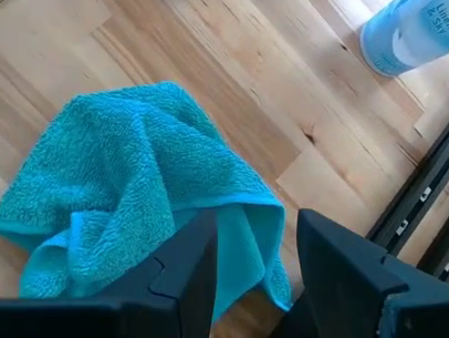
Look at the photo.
How far does the hand have to reach forward to get level with the crumpled teal towel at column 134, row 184? -> about 9.1 centimetres
how far sideways is the crumpled teal towel from the tool tip -> 6.5 centimetres left
